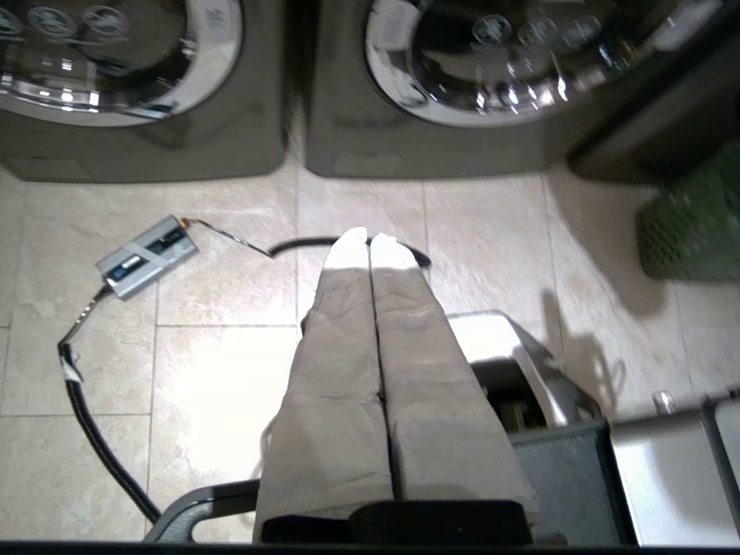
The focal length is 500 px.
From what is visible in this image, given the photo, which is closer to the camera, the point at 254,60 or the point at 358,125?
the point at 254,60

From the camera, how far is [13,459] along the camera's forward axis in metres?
1.014

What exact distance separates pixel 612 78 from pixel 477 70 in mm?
275

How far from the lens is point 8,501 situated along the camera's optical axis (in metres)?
0.999

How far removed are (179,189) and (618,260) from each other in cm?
113.3

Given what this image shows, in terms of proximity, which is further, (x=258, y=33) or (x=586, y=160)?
(x=586, y=160)

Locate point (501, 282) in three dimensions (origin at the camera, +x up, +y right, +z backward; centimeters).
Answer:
(-1.2, 32.3, -131.1)

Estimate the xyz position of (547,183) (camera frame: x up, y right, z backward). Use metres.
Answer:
(0.246, 0.458, -1.379)

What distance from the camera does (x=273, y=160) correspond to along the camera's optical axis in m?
1.180

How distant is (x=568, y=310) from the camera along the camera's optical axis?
1335 mm

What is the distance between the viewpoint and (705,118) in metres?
1.164

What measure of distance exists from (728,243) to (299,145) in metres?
0.977

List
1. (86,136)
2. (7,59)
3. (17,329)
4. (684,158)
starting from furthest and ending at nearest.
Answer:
(684,158) > (17,329) > (86,136) > (7,59)

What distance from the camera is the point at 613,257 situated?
54.41 inches

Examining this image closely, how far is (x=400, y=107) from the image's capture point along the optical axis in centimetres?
99.2

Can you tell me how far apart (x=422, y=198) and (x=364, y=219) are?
6.32 inches

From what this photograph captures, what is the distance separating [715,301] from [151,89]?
4.806ft

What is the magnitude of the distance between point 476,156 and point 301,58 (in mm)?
513

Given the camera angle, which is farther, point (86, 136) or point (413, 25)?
point (86, 136)

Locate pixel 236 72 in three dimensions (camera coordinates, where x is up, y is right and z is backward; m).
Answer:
(0.352, -0.232, -0.855)

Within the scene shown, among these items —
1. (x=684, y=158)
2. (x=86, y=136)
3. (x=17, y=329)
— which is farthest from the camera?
(x=684, y=158)

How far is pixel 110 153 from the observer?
1.026m

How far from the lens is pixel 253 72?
869 millimetres
